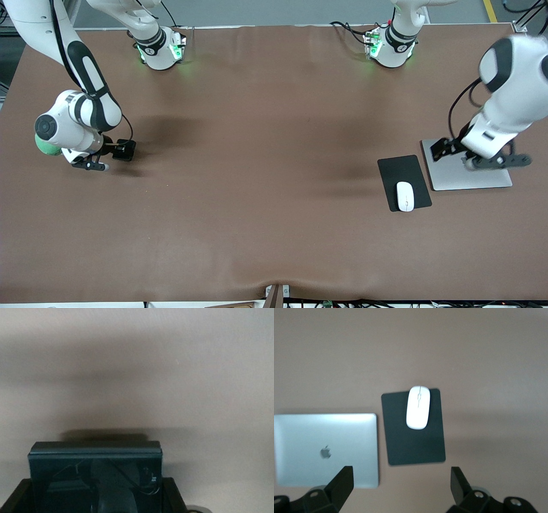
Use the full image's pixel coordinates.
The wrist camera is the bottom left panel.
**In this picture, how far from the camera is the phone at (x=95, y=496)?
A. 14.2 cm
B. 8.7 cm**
A.

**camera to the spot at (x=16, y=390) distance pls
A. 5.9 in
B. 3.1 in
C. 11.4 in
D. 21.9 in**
A.

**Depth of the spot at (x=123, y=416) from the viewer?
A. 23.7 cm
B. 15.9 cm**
B.

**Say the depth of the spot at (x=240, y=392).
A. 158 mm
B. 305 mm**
A.

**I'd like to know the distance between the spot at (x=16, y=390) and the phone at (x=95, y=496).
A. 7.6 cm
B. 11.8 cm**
A.

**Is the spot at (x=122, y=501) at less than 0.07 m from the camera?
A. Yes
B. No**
B.

